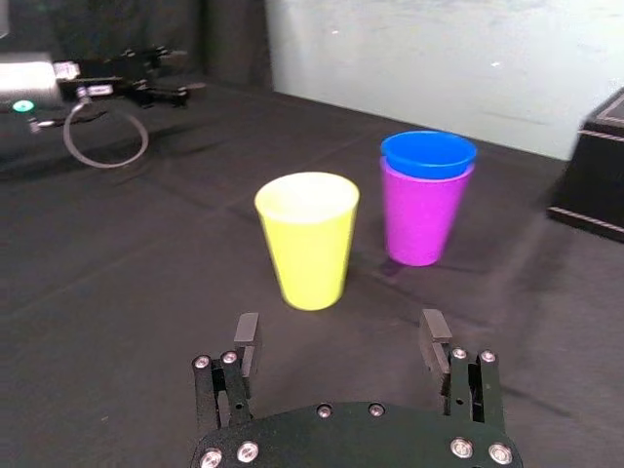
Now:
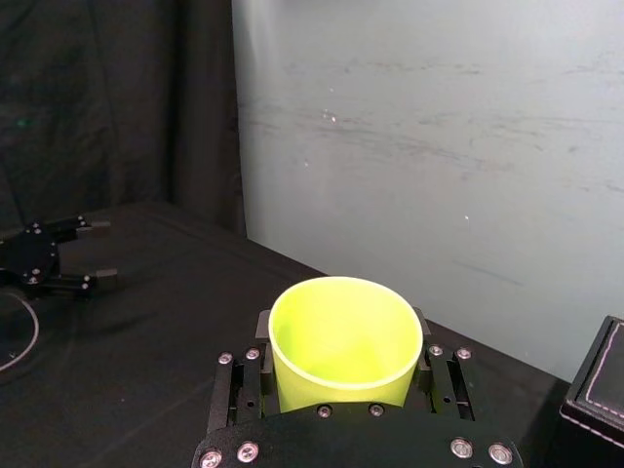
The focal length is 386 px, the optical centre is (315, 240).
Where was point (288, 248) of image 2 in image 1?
hidden
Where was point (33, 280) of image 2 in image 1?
[143, 86]
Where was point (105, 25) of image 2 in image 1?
out of view
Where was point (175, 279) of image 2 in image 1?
[236, 121]
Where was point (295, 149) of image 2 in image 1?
[324, 16]
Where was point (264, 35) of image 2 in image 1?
out of view
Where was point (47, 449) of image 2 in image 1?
[183, 207]
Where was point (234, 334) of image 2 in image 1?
[301, 148]
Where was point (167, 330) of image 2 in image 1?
[243, 148]
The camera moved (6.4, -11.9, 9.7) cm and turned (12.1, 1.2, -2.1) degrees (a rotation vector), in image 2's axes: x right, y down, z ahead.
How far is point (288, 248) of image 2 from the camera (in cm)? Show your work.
Match in image 1: hidden, so can't triangulate
Depth: about 104.7 cm
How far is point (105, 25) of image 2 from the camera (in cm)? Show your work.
Match in image 1: out of view, so can't triangulate
Depth: about 71.2 cm
